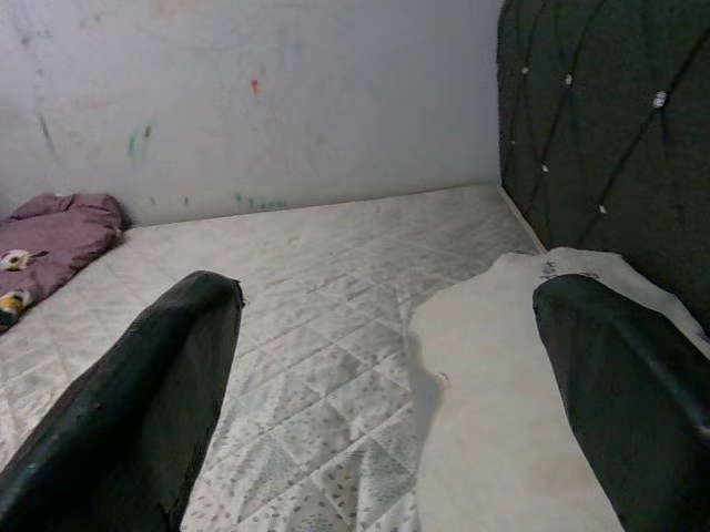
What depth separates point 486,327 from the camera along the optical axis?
19.44 inches

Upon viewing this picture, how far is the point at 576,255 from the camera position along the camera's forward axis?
57.6cm

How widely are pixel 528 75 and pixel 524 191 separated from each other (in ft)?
0.85

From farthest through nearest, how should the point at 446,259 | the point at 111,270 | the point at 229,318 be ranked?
1. the point at 111,270
2. the point at 446,259
3. the point at 229,318

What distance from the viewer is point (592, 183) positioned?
67.6 cm

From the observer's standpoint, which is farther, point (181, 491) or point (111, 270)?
point (111, 270)

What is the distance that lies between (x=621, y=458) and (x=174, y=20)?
146.4 cm

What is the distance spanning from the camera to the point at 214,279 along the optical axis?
92mm

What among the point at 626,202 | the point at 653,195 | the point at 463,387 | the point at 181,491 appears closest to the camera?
the point at 181,491

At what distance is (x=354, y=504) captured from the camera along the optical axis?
0.51 meters

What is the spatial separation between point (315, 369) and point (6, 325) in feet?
2.63

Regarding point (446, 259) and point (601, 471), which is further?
point (446, 259)

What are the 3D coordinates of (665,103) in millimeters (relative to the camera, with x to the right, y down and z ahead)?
(326, -167, 478)

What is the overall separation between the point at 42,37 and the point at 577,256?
151.5 centimetres

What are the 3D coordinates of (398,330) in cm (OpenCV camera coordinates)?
(7.2, 12.0, 77.9)

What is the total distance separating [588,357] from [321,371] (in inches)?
26.07

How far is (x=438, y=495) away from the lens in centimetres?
39.2

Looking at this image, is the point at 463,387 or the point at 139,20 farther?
the point at 139,20

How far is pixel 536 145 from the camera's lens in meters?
0.93

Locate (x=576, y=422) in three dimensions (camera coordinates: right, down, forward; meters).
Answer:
(0.044, 0.032, 0.090)

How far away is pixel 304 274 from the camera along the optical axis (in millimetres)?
1021

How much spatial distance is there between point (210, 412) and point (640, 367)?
7.4 cm

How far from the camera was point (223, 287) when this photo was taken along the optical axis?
9.1cm
